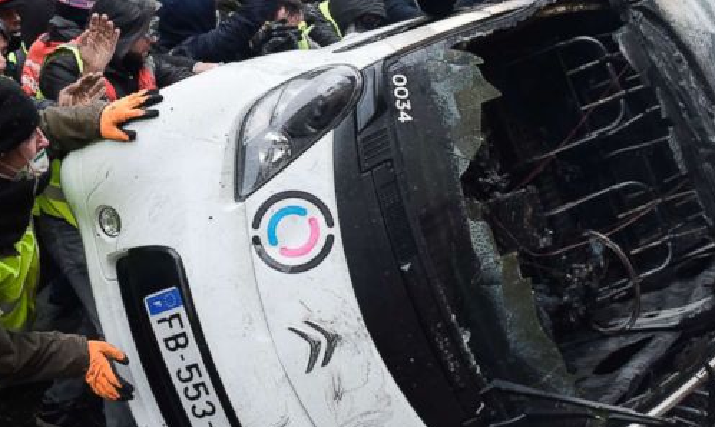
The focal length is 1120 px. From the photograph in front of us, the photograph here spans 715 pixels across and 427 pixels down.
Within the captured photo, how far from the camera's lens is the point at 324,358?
284 centimetres

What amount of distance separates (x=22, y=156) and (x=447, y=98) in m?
1.18

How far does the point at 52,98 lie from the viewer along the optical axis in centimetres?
431

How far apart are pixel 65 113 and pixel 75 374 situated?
770mm

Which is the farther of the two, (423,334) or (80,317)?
(80,317)

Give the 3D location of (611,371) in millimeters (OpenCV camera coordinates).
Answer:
(875, 546, 3835)

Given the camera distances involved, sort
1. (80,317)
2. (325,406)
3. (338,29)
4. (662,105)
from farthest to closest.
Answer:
(338,29), (80,317), (662,105), (325,406)

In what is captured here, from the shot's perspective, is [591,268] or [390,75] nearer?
[390,75]

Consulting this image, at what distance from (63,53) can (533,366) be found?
7.54ft

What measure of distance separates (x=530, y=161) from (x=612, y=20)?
0.65 meters

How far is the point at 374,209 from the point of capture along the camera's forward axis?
2885 mm

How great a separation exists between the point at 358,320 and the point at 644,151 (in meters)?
2.28

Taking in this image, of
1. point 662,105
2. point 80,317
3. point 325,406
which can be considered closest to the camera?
point 325,406

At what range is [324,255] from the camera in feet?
9.37

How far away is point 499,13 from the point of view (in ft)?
11.7

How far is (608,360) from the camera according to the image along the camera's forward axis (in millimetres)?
3918

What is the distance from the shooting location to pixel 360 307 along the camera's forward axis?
112 inches

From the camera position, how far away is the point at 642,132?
186 inches

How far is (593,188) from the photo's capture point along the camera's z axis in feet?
15.9

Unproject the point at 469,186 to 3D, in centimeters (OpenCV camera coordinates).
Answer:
(43, -10, 425)

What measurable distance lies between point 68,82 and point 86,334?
1008mm

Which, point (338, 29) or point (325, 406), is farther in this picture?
point (338, 29)

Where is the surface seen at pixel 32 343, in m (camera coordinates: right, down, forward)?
(-0.84, 0.34, 2.91)
